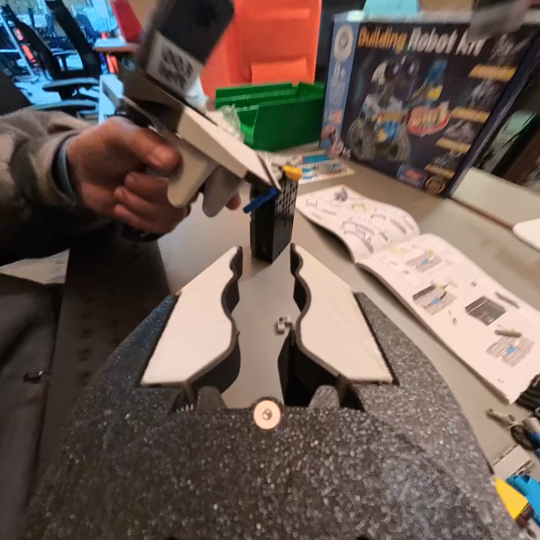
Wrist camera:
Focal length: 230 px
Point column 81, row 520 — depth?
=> The distance from the camera to point column 81, row 520 is 1.5 in.
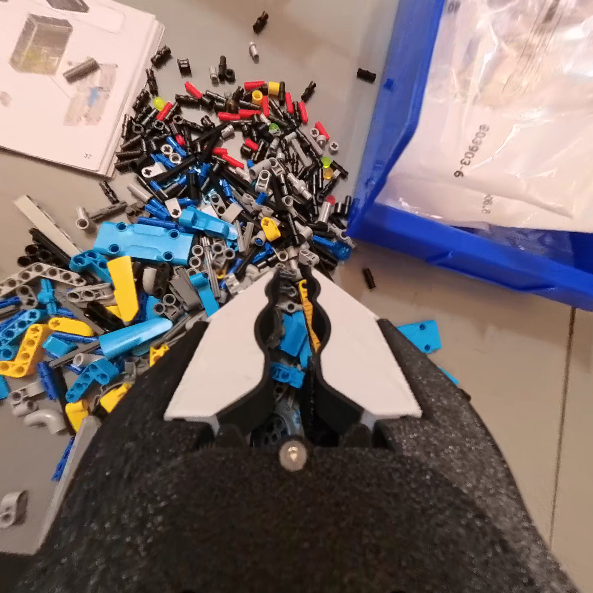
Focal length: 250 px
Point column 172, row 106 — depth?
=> The distance from the camera to point column 172, row 106 is 7.0 in.
